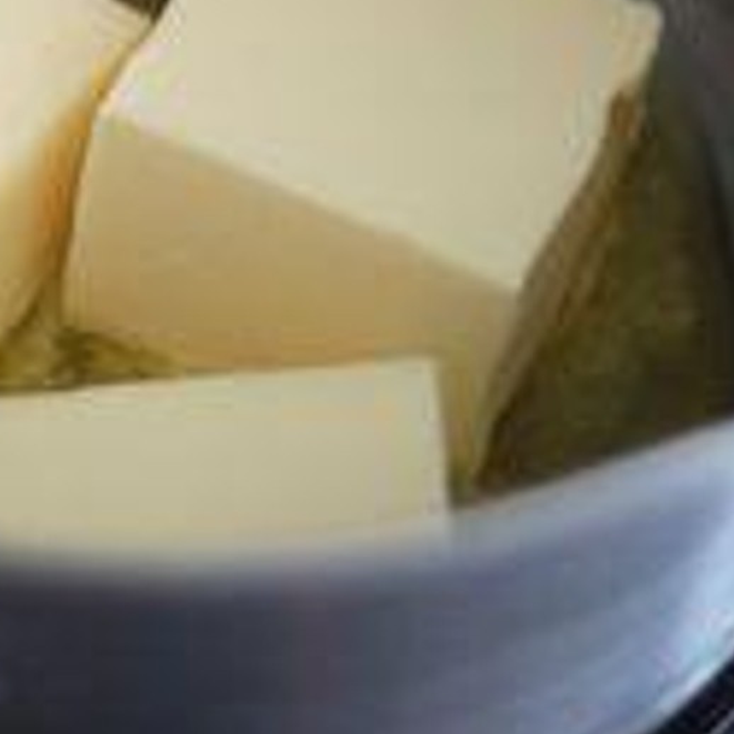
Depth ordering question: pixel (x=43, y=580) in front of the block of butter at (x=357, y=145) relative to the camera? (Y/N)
Y
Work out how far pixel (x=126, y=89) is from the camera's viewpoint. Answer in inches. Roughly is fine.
The depth is 18 in.
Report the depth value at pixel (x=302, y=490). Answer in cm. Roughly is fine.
It's roughly 43 cm from the lens.
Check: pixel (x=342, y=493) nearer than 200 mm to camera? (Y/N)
N
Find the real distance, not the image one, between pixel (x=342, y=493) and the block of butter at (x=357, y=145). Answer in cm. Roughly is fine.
Just about 4 cm.
